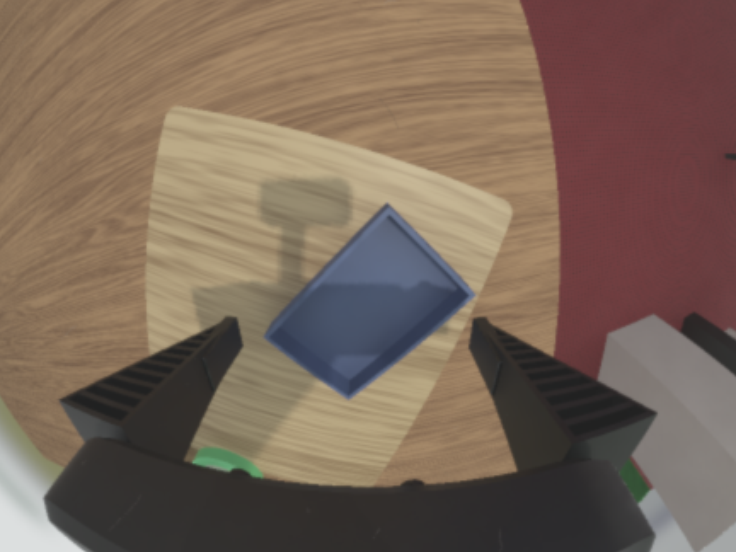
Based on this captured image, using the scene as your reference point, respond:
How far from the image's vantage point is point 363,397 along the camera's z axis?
0.855 ft

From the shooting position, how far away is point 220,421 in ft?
0.917

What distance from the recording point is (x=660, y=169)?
3.175ft

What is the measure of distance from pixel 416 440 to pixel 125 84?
422 mm

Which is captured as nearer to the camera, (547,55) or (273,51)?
(273,51)

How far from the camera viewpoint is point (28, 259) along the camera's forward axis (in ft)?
0.714

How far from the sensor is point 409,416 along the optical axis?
0.270 meters

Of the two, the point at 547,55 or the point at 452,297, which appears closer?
the point at 452,297

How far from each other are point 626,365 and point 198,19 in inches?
71.80

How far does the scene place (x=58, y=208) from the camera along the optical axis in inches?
7.79

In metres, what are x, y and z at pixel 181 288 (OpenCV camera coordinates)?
(-0.153, 0.012, 0.225)

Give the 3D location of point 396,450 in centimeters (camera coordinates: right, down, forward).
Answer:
(2.8, 18.3, 29.0)

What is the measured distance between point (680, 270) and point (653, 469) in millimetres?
1117

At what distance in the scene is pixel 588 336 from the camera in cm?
128.3

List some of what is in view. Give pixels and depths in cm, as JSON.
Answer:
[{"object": "tray", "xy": [368, 305], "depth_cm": 22.4}]

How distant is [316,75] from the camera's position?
0.171m

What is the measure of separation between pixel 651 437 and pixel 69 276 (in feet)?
6.307
